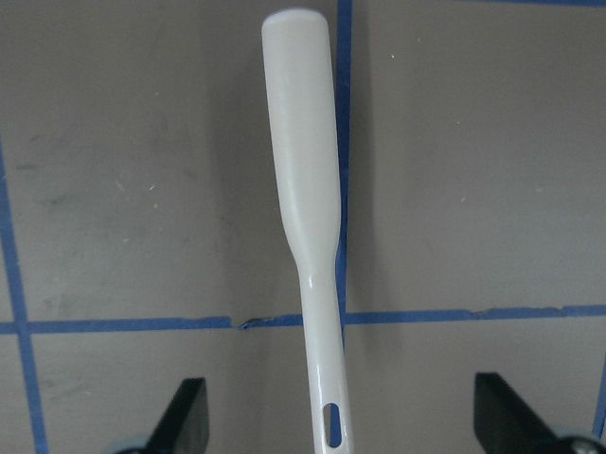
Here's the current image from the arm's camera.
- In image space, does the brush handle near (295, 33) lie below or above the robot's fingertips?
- above
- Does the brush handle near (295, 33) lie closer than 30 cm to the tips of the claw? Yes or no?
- yes
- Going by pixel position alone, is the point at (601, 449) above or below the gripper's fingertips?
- below
